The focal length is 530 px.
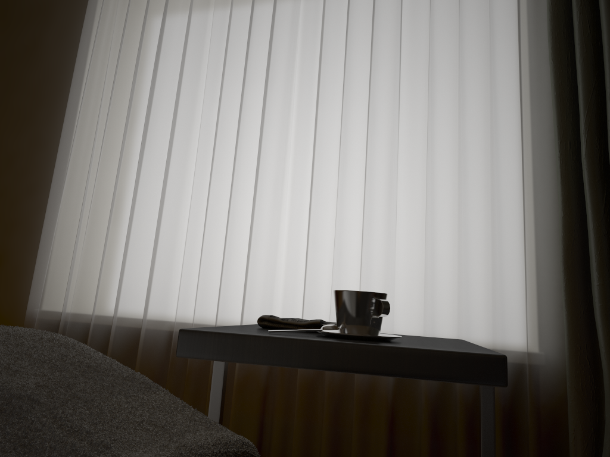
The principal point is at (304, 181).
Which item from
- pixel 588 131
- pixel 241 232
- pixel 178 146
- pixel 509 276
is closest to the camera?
pixel 588 131

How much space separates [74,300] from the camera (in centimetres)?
221

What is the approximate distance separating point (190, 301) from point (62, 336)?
1.42 meters

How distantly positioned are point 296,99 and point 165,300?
0.97 m

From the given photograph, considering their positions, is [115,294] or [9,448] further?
[115,294]

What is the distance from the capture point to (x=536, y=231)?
172 centimetres

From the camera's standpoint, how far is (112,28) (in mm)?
2589

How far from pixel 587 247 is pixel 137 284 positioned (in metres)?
1.67

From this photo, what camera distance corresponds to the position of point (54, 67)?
2749mm

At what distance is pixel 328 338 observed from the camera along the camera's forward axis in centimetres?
84

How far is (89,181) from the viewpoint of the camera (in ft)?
7.79

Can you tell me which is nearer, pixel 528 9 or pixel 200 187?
pixel 528 9

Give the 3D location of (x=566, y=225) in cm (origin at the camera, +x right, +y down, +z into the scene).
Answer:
(80, 14, 161)

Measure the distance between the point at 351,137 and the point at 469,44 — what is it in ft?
1.84

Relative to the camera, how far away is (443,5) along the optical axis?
6.77 feet

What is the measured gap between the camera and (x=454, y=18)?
6.66 ft

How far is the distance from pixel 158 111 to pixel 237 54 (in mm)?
437

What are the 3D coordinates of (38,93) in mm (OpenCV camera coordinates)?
(-1388, -456, 2740)

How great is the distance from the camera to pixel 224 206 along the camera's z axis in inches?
84.4

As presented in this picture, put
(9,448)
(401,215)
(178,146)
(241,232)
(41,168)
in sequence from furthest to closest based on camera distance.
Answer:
(41,168) → (178,146) → (241,232) → (401,215) → (9,448)

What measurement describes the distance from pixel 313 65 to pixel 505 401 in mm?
1408

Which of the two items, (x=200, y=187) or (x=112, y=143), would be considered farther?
(x=112, y=143)

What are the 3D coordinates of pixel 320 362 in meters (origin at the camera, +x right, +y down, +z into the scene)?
(0.02, 0.27, 0.79)
